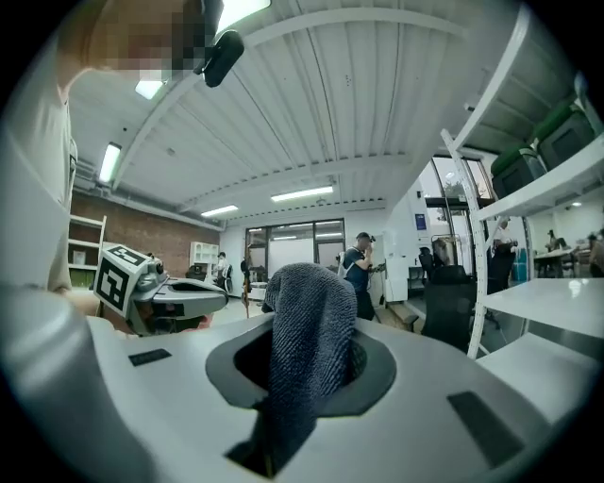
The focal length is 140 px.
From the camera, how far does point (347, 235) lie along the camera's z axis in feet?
12.748

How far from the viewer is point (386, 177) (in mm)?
2586

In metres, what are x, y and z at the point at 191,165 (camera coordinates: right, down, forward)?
(-1.993, -1.378, 2.019)

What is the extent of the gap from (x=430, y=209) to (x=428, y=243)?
1.094m

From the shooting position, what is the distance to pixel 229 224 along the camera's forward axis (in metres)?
5.150

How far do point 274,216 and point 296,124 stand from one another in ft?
10.987

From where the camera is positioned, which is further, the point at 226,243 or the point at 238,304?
the point at 226,243

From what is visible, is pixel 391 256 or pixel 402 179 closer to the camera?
pixel 402 179

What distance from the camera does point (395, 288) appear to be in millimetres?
2879

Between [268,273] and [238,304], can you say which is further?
[268,273]

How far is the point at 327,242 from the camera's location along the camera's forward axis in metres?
4.250

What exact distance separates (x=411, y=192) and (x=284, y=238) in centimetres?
412.4

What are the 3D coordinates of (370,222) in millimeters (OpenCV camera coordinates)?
(1907, -544, 3721)

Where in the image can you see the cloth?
(308, 329)

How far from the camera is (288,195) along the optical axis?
2.642 metres

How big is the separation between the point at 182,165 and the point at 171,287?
3.048 metres

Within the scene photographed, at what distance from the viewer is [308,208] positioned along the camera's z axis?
429.9cm

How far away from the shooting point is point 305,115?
1379 mm
